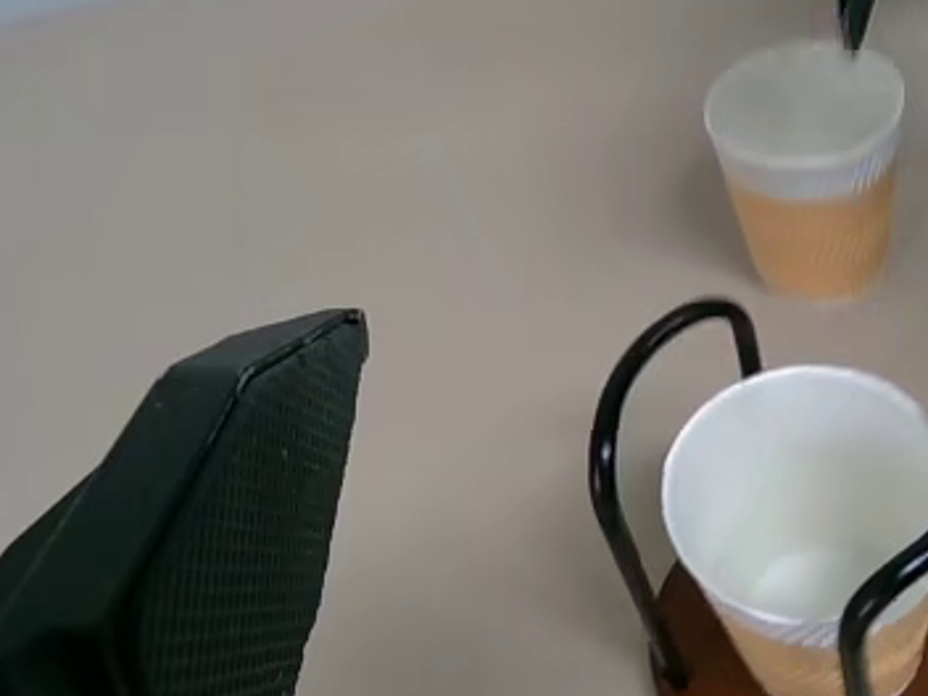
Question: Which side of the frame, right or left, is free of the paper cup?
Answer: left

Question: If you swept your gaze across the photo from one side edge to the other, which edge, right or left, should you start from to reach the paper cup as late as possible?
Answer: left

